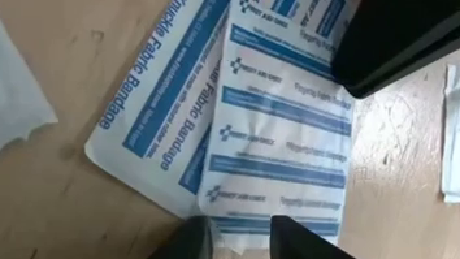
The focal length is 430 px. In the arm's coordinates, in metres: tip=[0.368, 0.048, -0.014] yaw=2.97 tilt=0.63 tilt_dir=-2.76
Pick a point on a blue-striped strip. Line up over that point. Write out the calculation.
Blue-striped strip: at (226, 164)
Going straight down, the gripper lands at: (226, 233)
Gap right in the image ≈ 0.000 m
Gap up in the image ≈ 0.018 m
Image right, in the arm's axes = (cos(yaw), sin(yaw)) = (cos(2.97), sin(2.97)) = (-0.985, 0.171)
Image up, in the arm's axes = (-sin(yaw), cos(yaw)) = (-0.171, -0.985)
Move = gap right × image right + gap up × image up = 0.000 × (-0.985, 0.171) + 0.018 × (-0.171, -0.985) = (-0.003, -0.018) m
Target = tip + move = (0.368, 0.048) + (-0.003, -0.018) = (0.365, 0.030) m
Length of the move = √((-0.003)² + (-0.018)²) = 0.018 m
Already lined up (within 0.02 m)? 0.018 < 0.02, so yes
